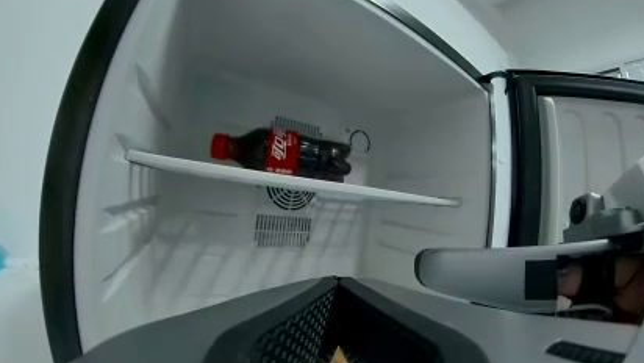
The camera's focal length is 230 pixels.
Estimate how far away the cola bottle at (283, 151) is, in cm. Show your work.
Real size ≈ 15.5 cm
Opposite edges: (211, 142), (346, 160)
Size in pixels = √((346 - 211)² + (160 - 142)²) = 136 px
Distance = focal length · real size / size in pixels = 230 · 15.5 / 136 = 26.2 cm
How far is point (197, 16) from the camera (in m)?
0.18
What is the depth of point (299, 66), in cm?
28.4
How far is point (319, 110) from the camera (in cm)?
38.6
